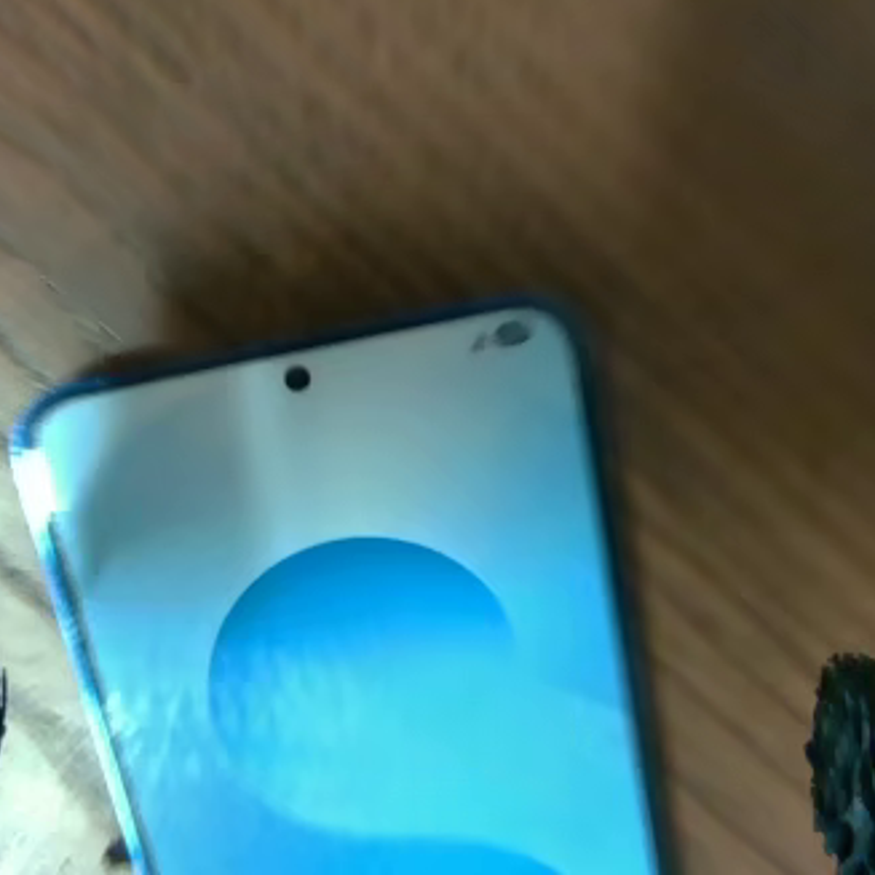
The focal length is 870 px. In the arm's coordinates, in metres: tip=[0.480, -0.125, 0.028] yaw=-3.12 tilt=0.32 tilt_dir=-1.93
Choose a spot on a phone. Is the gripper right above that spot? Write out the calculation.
Phone: pixel (319, 504)
Where the gripper would land: (375, 607)
Gap right in the picture ~ -0.008 m
Gap up in the picture ~ 0.015 m
Picture right, in the arm's axes = (cos(yaw), sin(yaw)) = (cos(-3.12), sin(-3.12)) = (-1.000, -0.022)
Picture up, in the arm's axes = (-sin(yaw), cos(yaw)) = (0.022, -1.000)
Move = gap right * picture right + gap up * picture up = -0.008 * (-1.000, -0.022) + 0.015 * (0.022, -1.000) = (0.008, -0.015) m
New position = tip + move = (0.480, -0.125) + (0.008, -0.015) = (0.488, -0.140) m
Distance to move = sqrt(0.008**2 + (-0.015)**2) = 0.017 m
Lined up (within 0.02 m)? 0.017 < 0.02, so yes
